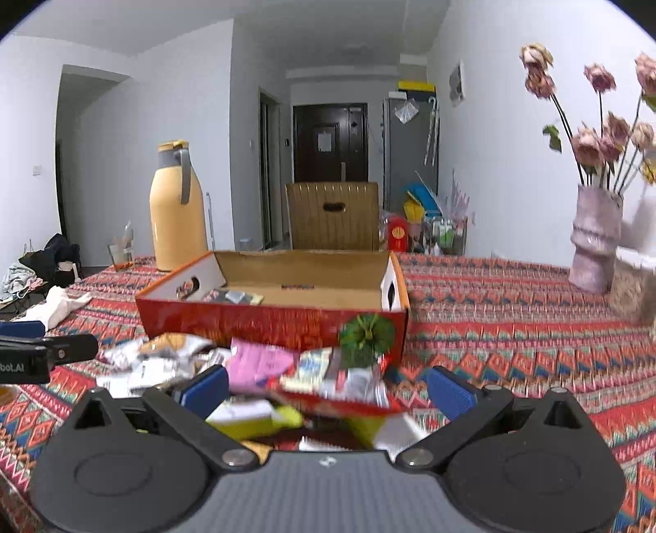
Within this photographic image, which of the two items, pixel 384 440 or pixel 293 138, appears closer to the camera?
pixel 384 440

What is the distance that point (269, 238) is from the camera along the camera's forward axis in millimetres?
3872

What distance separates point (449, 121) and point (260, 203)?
7.479 ft

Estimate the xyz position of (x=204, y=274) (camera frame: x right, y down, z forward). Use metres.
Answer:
(-0.211, -0.037, 0.489)

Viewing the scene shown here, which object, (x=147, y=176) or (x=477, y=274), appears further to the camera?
(x=147, y=176)

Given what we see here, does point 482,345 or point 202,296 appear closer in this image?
point 482,345

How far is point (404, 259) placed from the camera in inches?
27.19

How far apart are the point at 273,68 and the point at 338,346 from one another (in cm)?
433.1

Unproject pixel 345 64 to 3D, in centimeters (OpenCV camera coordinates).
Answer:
(23.3, -342.9, 357.3)

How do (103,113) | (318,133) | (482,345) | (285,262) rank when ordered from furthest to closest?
(318,133)
(103,113)
(285,262)
(482,345)

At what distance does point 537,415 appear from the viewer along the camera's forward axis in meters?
0.06

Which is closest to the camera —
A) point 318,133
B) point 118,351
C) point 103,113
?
point 118,351

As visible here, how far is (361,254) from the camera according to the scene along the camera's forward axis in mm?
496

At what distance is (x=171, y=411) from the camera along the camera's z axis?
0.229 feet

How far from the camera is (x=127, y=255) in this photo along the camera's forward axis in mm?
675

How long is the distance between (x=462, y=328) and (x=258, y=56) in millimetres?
3798

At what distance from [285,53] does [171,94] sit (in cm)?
179.7

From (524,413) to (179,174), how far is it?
28.32 inches

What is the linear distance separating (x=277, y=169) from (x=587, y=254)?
4003 millimetres

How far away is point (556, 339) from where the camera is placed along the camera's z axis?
343mm

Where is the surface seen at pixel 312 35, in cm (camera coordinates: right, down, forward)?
(-19.5, -305.2, 259.6)

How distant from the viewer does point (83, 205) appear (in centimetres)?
285.3

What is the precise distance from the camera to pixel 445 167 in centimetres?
244.7
